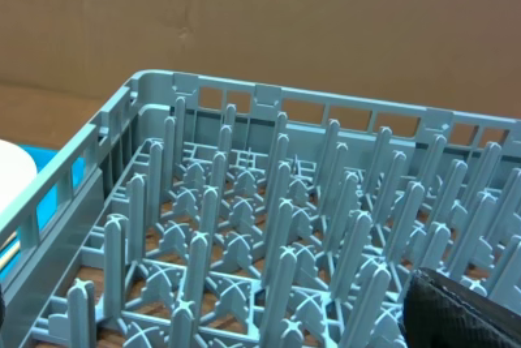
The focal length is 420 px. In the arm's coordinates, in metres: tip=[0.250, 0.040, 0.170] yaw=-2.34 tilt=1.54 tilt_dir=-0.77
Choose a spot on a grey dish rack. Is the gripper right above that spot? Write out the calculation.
Grey dish rack: at (259, 197)
Spot straight below the gripper: below the image
Offset right in the image ≈ 0.072 m
Offset up in the image ≈ 0.283 m
Image right, in the arm's axes = (cos(yaw), sin(yaw)) = (cos(-2.34), sin(-2.34)) = (-0.696, -0.718)
Image up, in the arm's axes = (-sin(yaw), cos(yaw)) = (0.718, -0.696)
Move = offset right × image right + offset up × image up = 0.072 × (-0.696, -0.718) + 0.283 × (0.718, -0.696) = (0.153, -0.249) m
New position = tip + move = (0.250, 0.040) + (0.153, -0.249) = (0.403, -0.209) m
Length of the move = √(0.153² + (-0.249)²) = 0.292 m
Lined up (within 0.02 m)? 0.292 ≥ 0.02, so no
